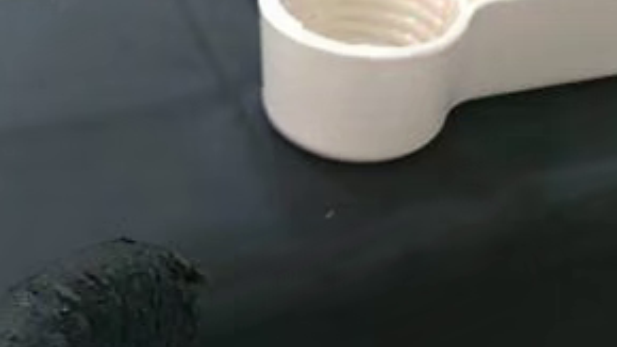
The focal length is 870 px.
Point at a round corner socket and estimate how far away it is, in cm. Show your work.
Pixel: (362, 28)
Endpoints: (262, 55), (454, 55)
Apparent size = 454 - 262 = 192 px
Physical size: about 5.5 cm
Depth = focal length * physical size / apparent size = 870 * 5.5 / 192 = 24.9 cm
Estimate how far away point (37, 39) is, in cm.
29.4
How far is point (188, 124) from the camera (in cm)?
26.5
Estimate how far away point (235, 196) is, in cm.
24.2
